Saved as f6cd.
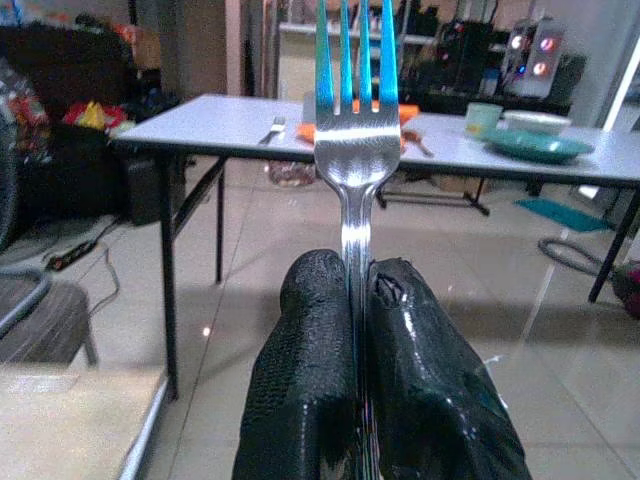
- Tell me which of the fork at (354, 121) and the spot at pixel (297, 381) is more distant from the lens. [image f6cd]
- The fork at (354, 121)
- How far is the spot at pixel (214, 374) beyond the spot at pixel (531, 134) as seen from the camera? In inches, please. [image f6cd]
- 5.7 inches
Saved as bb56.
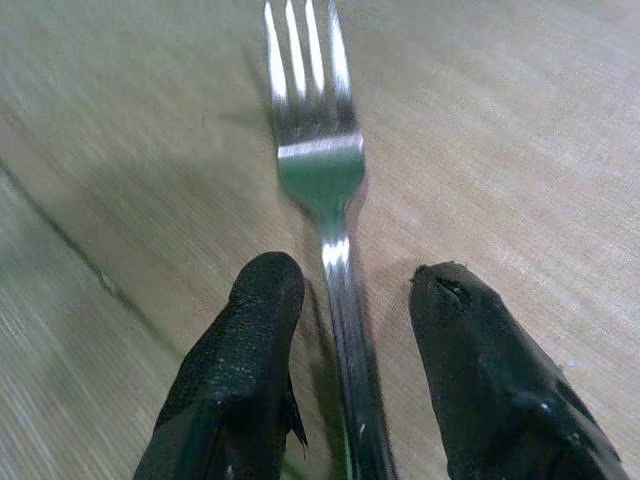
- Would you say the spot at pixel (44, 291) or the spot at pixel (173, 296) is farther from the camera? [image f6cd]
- The spot at pixel (173, 296)
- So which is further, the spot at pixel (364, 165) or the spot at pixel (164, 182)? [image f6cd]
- The spot at pixel (164, 182)
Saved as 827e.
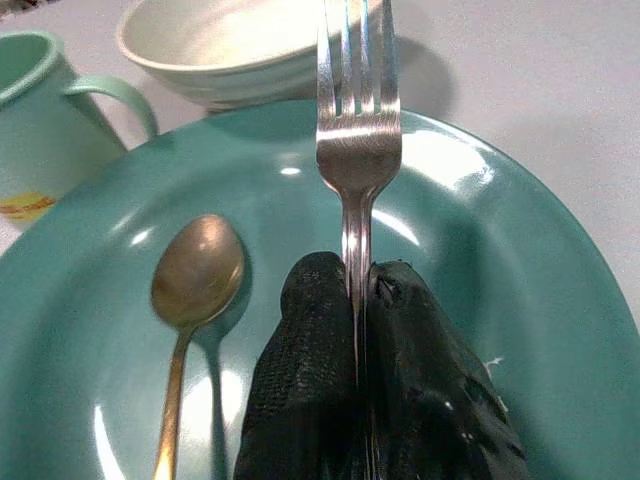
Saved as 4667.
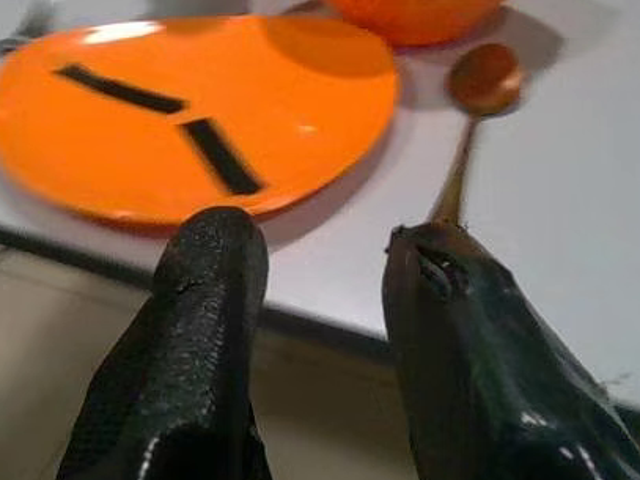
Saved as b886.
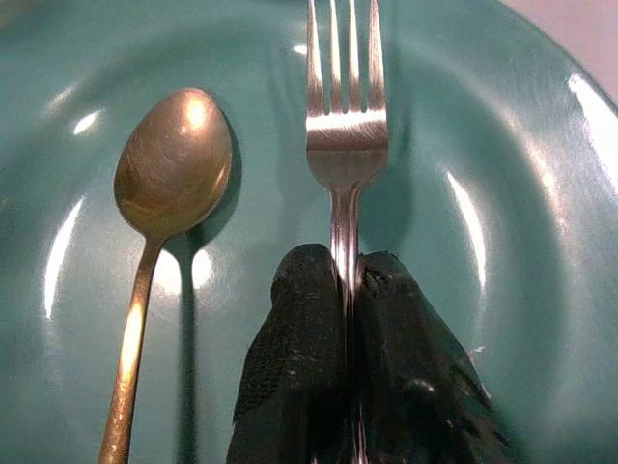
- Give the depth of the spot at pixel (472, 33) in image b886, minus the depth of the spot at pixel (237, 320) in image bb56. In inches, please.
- 1.8 inches
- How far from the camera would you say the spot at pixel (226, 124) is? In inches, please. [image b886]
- 5.0 inches
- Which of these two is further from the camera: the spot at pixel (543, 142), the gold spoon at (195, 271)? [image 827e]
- The spot at pixel (543, 142)
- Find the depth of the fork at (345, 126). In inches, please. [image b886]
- 4.1 inches
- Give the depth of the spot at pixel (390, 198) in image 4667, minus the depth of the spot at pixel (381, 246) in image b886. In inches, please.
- 8.1 inches
